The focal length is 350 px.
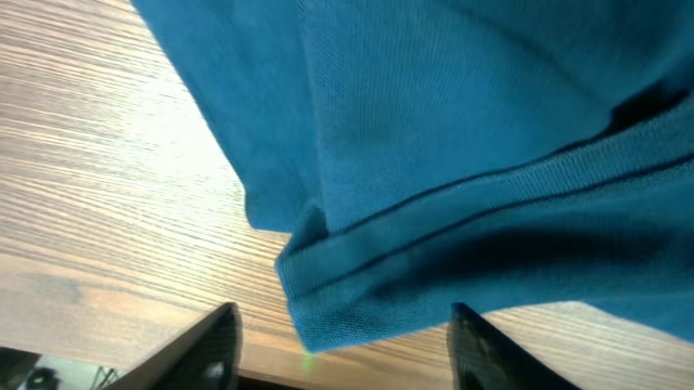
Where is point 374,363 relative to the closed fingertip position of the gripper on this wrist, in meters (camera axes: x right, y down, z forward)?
(0.025, 0.120, 0.225)

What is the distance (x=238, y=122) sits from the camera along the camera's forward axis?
17.1cm

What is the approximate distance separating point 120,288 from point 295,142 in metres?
0.218

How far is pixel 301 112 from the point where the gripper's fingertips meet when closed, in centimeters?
10.1

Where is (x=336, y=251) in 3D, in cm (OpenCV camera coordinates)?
(-0.5, 2.3, 14.5)

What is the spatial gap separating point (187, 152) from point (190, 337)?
0.446 ft

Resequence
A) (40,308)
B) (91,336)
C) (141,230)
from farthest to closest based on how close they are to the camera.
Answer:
(91,336) > (40,308) > (141,230)

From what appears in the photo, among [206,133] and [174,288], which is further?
[174,288]

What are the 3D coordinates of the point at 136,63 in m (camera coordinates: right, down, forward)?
(-0.096, -0.060, 0.158)

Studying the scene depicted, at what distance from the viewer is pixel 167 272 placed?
262 mm

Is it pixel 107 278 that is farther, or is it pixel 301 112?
pixel 107 278

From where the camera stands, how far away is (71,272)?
277mm

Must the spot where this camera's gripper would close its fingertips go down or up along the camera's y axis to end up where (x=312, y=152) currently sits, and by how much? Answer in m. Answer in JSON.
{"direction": "up", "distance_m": 0.056}

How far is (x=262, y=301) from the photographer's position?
27.3 centimetres

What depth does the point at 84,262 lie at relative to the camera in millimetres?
266

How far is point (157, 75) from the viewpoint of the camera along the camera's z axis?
0.528 ft

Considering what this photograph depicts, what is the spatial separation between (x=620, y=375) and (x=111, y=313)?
1.445ft

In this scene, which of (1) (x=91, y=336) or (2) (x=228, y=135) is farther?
(1) (x=91, y=336)

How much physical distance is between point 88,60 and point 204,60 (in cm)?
5.7

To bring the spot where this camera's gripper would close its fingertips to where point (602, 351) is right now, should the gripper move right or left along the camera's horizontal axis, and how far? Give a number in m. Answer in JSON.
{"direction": "right", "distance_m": 0.196}

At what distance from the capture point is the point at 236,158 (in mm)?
185

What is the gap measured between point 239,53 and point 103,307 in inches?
11.05

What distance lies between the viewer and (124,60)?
0.158 metres

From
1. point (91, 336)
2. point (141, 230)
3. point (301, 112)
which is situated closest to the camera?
point (301, 112)

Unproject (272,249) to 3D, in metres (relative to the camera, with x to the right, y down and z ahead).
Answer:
(-0.049, 0.036, 0.232)

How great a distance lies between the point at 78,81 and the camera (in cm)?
16.7
